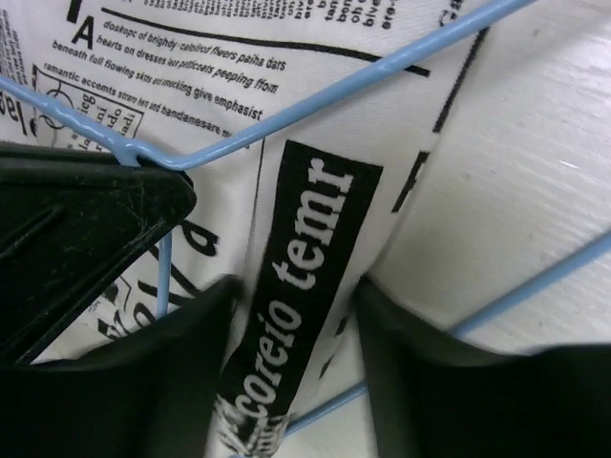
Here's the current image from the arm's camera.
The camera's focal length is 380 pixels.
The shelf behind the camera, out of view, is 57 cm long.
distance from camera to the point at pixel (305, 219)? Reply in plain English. The camera is 11.5 centimetres from the point at pixel (305, 219).
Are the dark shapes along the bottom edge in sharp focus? No, they are blurry.
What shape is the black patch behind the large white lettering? A long, narrow rectangle
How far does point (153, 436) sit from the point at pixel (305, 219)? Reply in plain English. ~6.8 centimetres
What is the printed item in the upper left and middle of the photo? It looks like a piece of white fabric with a newspaper-style print.
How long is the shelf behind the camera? 57 cm
